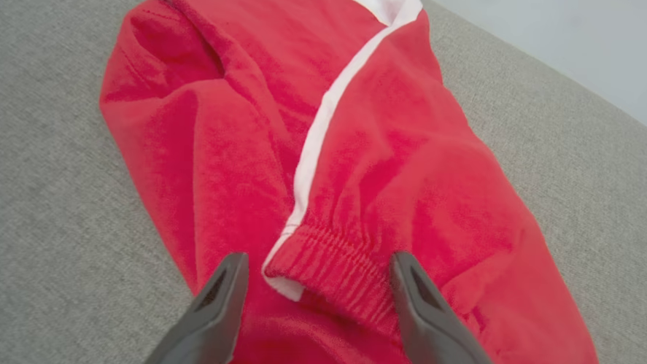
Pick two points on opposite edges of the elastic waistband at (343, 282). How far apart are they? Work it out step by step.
Real size ≈ 2.1 cm
Endpoints: (332, 305), (362, 247)
Apparent size = sqrt((362 - 332)^2 + (305 - 247)^2) = 65 px
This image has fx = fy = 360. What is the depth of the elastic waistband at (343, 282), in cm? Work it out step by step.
Distance from the camera = focal length * real size / apparent size = 360 * 2.1 / 65 = 11.6 cm
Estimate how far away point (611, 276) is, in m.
0.169
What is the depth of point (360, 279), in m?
0.109
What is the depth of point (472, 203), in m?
0.132
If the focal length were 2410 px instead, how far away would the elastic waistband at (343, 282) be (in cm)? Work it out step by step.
Distance from the camera = focal length * real size / apparent size = 2410 * 2.1 / 65 = 77.9 cm
